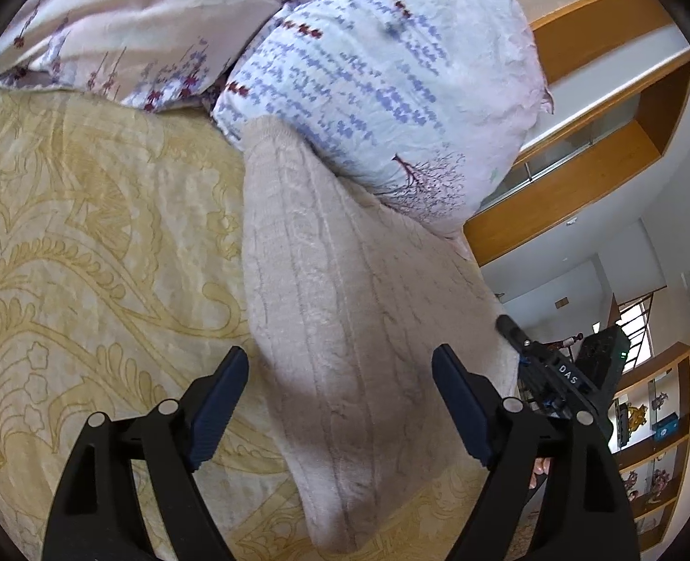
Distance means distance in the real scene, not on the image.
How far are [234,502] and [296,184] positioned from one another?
16.3 cm

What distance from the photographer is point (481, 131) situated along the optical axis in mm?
249

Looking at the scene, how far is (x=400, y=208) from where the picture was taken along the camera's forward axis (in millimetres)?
312

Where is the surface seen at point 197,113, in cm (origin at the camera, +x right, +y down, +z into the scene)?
(-11.7, -13.3, 17.0)

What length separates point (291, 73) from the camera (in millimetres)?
155

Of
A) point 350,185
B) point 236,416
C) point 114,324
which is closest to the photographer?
point 114,324

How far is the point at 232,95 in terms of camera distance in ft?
0.520

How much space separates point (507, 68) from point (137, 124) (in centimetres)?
36.8

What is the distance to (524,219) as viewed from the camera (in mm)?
1357

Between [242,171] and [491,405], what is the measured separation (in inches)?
7.70

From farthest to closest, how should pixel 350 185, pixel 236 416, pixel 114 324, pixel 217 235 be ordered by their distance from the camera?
pixel 350 185 > pixel 217 235 > pixel 236 416 > pixel 114 324

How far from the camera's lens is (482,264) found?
60.53 inches

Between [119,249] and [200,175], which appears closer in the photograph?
[119,249]

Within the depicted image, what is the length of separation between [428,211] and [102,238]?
1.041 ft

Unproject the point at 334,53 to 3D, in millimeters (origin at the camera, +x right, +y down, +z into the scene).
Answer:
(-7, -166, 155)

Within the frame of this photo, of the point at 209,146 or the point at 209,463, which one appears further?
the point at 209,146

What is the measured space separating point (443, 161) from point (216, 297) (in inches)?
9.84

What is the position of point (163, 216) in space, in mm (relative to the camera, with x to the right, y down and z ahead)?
(-97, -34, 124)

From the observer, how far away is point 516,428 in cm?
6.2

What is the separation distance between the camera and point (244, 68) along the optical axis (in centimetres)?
15.3

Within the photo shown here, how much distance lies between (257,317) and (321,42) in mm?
193

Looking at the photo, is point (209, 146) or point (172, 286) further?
point (209, 146)

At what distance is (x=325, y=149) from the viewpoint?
0.207 metres
